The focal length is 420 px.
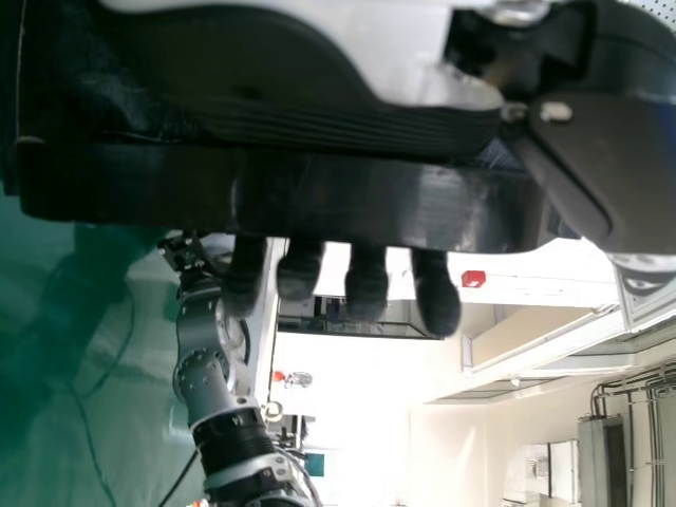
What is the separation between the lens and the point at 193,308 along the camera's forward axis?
0.30m

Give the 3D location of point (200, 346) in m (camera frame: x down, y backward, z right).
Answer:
(0.076, -0.285, -0.105)

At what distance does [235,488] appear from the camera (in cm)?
22.5

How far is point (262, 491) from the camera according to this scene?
0.23 metres

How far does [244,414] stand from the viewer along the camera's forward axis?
258 millimetres

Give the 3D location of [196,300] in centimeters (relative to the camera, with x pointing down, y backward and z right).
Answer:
(4.5, -30.7, -11.4)

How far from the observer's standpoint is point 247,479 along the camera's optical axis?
22.9cm

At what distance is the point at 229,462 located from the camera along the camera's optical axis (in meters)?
0.24

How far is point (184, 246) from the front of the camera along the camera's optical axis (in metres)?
0.31

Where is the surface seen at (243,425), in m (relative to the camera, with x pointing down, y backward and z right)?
(0.120, -0.253, -0.067)

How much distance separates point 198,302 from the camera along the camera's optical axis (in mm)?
305

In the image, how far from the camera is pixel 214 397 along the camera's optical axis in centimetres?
25.7
